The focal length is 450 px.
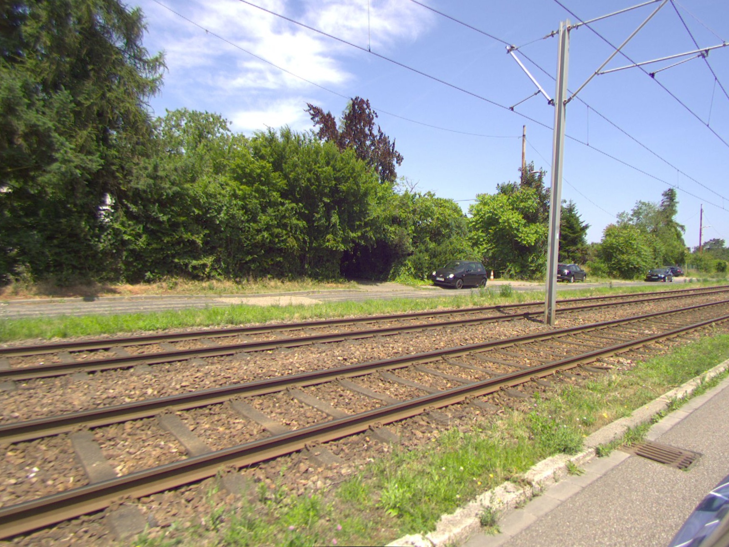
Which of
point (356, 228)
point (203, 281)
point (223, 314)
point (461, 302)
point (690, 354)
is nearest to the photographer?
point (690, 354)

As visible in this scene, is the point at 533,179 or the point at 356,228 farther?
the point at 533,179

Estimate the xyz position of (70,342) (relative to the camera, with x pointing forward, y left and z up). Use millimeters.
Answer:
(6875, 4477, -1010)

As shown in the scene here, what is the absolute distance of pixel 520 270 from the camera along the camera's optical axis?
108 feet

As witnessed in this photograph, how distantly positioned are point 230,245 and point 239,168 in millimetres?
3068

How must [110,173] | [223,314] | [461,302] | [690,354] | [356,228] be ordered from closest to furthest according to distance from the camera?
[690,354]
[223,314]
[461,302]
[110,173]
[356,228]

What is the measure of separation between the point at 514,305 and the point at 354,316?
6.45 metres

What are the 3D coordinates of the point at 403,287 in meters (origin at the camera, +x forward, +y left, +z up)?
(22.37, -1.96, -0.69)

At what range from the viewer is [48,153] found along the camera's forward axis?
11998 mm

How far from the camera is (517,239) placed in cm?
3312

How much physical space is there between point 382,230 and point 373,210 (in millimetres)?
2240

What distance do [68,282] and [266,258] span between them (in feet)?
23.8

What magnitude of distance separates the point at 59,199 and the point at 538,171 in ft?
103

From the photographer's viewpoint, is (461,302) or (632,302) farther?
(632,302)

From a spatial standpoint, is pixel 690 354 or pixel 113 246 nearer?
pixel 690 354

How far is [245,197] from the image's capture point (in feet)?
59.7

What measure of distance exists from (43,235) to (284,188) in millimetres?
8788

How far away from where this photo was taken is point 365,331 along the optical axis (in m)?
8.80

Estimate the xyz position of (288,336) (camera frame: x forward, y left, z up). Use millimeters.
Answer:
(8602, 1450, -1157)

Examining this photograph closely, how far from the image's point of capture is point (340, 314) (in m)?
11.5

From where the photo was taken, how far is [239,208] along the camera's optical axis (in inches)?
702

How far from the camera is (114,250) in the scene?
1530cm

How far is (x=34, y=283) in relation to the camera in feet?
45.3
